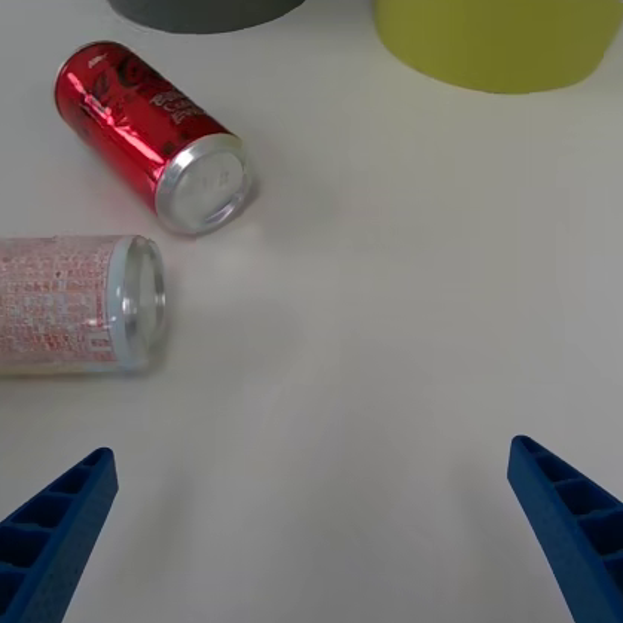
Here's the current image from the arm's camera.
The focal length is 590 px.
If this image were projected onto a see-through screen, is the red can at pixel (189, 171) on the right or left for viewers behind the screen?
right
Imagine wiping the image blank with a sideways stroke beginning at the left border. Does the slim pale pink can at pixel (61, 304) vanish ahead of the centre point?
yes
Panning which way, left or right, would be a mistake if you want the slim pale pink can at pixel (61, 304) centred in the shot?
right
If you slide a card upward over the picture from the bottom, which of the red can at pixel (189, 171) or the slim pale pink can at pixel (61, 304) disappears later?
the red can
